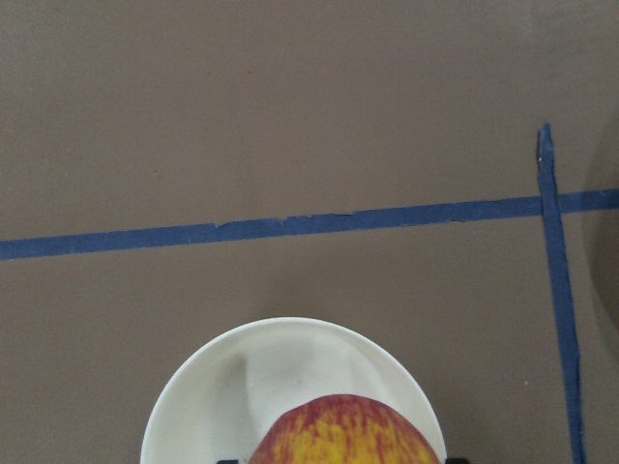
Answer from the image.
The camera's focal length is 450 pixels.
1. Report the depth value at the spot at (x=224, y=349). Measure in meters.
It's about 0.199 m away.
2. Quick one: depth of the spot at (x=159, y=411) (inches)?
The depth is 7.3 in.
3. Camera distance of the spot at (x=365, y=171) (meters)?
0.225 m, roughly.
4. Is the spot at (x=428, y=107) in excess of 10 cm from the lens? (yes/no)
yes
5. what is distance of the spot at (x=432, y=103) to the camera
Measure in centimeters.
Roughly 22.5 cm.
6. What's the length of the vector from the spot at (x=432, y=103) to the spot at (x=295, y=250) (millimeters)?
Best guess: 101 mm.
